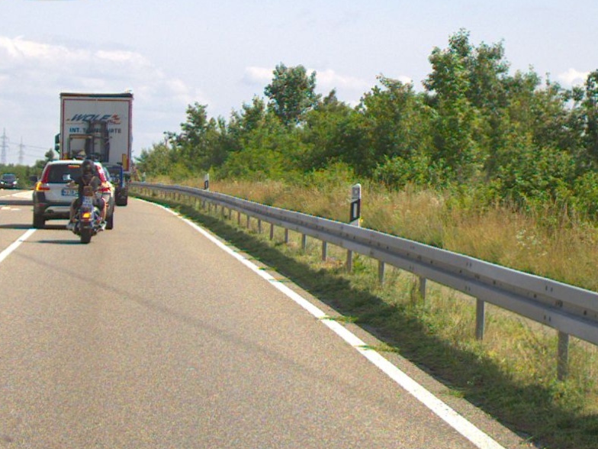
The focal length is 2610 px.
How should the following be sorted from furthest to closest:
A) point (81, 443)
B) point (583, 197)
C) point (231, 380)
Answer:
point (583, 197)
point (231, 380)
point (81, 443)

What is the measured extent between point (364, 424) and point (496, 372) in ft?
10.8

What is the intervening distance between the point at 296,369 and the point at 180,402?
114 inches

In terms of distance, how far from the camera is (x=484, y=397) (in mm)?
17019

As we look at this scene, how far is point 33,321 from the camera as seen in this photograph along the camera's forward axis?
2415 centimetres

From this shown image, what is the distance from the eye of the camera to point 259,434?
14619mm

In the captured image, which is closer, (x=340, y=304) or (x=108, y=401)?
(x=108, y=401)

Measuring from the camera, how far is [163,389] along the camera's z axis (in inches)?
682

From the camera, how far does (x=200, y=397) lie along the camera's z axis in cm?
1671

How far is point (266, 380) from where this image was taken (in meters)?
18.2

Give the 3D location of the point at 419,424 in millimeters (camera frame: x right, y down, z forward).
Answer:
(698, 1158, 15287)

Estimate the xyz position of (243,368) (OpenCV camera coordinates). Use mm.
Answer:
(-406, 1047, 19145)

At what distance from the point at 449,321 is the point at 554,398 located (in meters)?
6.76

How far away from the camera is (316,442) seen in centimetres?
1420

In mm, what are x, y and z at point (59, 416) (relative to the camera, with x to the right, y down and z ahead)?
(-1412, 1122, 15378)

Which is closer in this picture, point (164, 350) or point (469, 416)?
point (469, 416)

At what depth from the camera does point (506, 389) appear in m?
17.2

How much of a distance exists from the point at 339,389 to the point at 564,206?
25.8m

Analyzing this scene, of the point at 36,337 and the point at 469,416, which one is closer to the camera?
the point at 469,416

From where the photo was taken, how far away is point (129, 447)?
13752mm

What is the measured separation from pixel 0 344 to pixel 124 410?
17.3 feet

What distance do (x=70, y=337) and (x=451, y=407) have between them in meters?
6.38

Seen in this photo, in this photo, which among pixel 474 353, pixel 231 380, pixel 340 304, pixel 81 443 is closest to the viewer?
pixel 81 443
